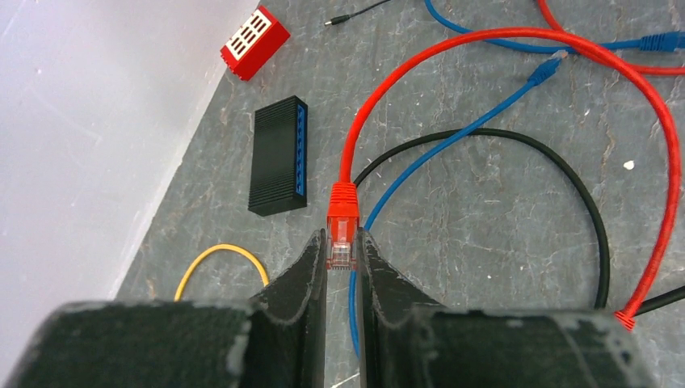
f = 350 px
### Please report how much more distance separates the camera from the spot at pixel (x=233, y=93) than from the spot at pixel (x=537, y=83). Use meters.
approximately 0.243m

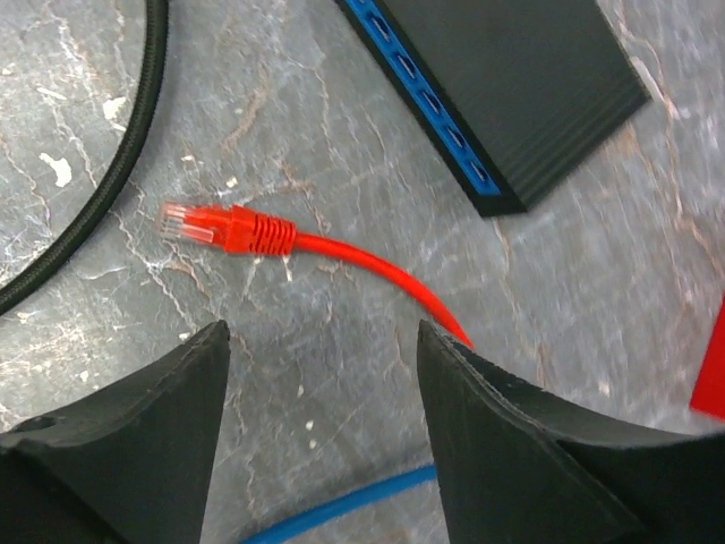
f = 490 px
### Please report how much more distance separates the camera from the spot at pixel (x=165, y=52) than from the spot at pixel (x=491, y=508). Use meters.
approximately 0.067m

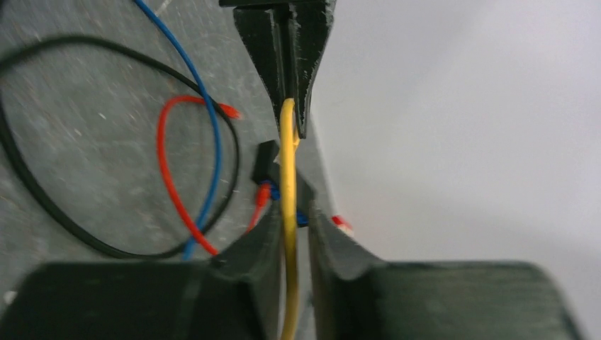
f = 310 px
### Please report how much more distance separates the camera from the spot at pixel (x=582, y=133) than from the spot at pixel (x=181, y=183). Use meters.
approximately 0.214m

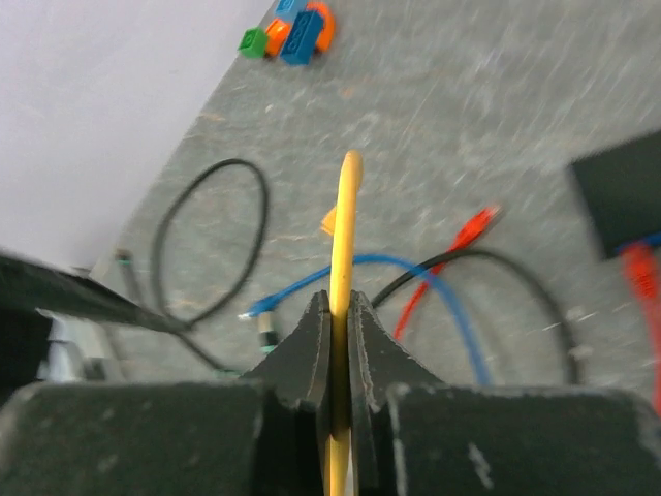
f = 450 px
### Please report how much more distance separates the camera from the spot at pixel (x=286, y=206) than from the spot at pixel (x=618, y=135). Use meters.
approximately 0.185m

